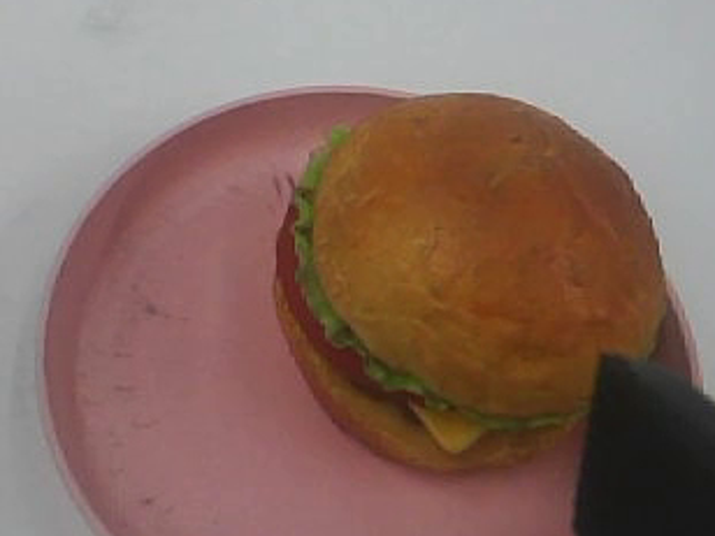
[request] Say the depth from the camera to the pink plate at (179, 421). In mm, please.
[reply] Approximately 383mm.
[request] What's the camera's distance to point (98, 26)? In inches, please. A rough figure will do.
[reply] I'd estimate 19in.
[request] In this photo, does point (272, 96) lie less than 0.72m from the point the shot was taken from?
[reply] yes
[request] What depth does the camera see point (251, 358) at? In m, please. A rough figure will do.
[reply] Depth: 0.40m.
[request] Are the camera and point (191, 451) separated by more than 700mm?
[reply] no
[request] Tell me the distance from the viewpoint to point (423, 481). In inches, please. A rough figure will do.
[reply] 15in, roughly.
